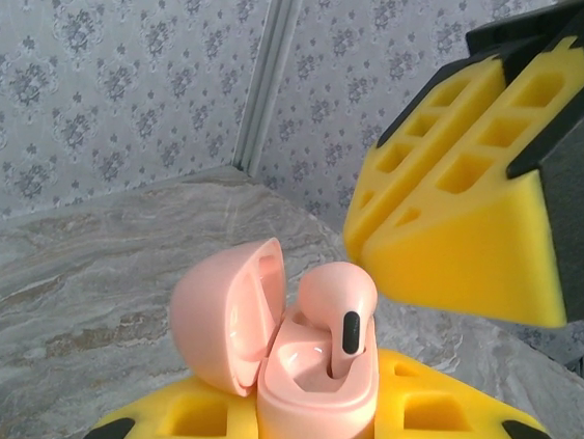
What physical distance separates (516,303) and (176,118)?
697 millimetres

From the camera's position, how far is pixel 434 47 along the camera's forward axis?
2.111ft

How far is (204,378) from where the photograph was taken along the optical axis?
0.066 m

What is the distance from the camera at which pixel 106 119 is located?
0.596 metres

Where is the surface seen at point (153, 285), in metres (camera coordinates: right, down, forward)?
(-0.167, 0.080, 0.497)

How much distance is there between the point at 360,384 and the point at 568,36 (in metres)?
0.086

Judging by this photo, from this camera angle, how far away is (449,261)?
8.0cm

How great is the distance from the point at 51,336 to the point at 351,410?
428mm

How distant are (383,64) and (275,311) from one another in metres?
0.690

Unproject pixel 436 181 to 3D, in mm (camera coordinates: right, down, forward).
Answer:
(31, -8, 87)

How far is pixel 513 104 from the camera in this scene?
8.5 cm

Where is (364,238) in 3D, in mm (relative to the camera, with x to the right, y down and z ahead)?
(18, 5, 102)

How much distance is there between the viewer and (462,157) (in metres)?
0.086

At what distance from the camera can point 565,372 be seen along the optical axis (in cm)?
57.8

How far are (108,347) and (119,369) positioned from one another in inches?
1.19

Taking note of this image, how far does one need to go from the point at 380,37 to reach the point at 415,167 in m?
0.667

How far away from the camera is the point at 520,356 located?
57.8cm

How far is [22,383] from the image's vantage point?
1.167 ft

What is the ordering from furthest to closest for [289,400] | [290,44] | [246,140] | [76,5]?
[246,140]
[290,44]
[76,5]
[289,400]

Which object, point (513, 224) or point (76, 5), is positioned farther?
point (76, 5)

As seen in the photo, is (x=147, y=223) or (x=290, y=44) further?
(x=290, y=44)

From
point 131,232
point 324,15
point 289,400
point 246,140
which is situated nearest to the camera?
point 289,400

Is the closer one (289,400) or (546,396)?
(289,400)
